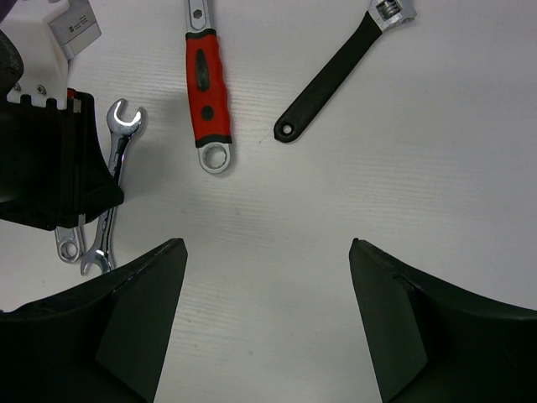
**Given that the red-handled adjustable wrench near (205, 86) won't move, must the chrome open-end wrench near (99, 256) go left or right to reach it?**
Right

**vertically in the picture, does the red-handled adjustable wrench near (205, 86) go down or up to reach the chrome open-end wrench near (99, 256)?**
Down

